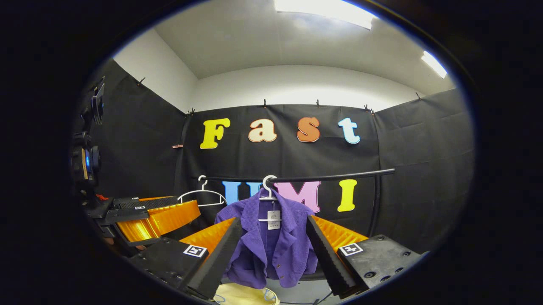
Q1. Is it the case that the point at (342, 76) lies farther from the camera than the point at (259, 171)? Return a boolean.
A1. True

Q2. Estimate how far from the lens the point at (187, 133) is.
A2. 101.7 centimetres.

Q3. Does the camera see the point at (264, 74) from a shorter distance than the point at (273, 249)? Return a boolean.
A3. False

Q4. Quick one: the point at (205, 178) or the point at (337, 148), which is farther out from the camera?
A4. The point at (337, 148).

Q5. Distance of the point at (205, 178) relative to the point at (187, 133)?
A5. 71.0 centimetres.

